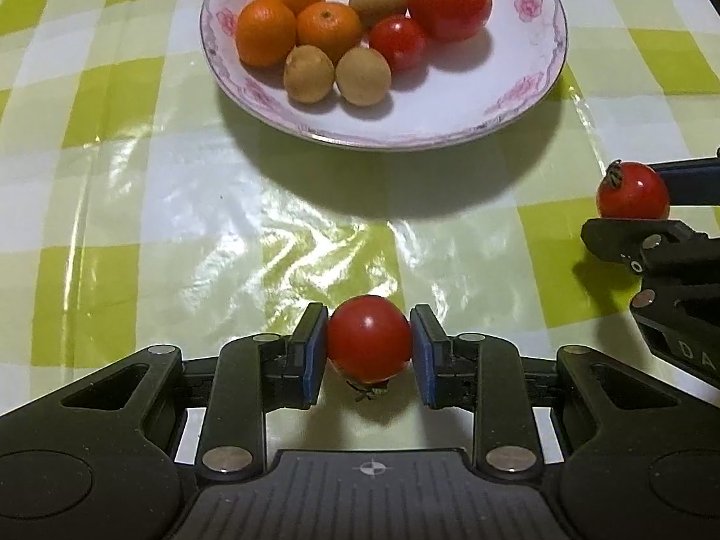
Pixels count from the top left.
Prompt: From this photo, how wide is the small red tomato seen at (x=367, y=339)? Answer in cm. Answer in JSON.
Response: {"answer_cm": 2.6}

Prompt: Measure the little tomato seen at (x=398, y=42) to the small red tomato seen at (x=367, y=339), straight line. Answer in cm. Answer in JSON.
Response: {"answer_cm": 13.7}

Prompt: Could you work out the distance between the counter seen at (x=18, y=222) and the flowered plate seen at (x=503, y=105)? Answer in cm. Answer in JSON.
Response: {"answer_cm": 23.8}

